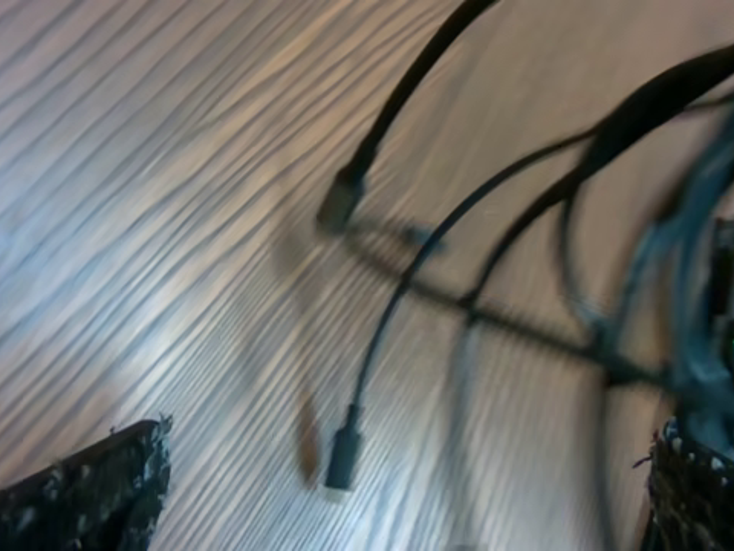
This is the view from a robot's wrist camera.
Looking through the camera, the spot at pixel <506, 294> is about 11.4 in away.
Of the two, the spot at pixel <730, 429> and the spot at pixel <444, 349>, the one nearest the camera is the spot at pixel <444, 349>.
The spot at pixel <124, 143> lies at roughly 7.9 in from the camera.
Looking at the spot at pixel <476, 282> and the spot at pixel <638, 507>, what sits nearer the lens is the spot at pixel <476, 282>.
